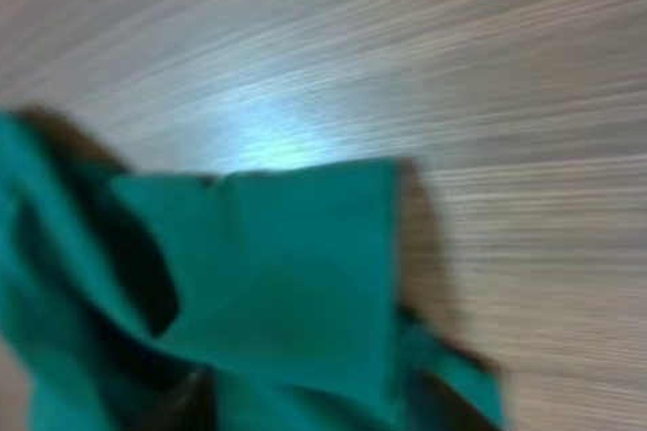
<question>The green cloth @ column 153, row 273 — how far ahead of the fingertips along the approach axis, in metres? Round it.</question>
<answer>0.19m forward.</answer>
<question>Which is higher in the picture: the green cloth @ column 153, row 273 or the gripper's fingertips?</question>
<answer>The green cloth @ column 153, row 273 is higher in the picture.</answer>
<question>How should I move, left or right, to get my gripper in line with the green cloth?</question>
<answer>Left for the green cloth.</answer>
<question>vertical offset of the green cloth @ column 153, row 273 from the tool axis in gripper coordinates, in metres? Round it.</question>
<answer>Go 0.09m down.</answer>
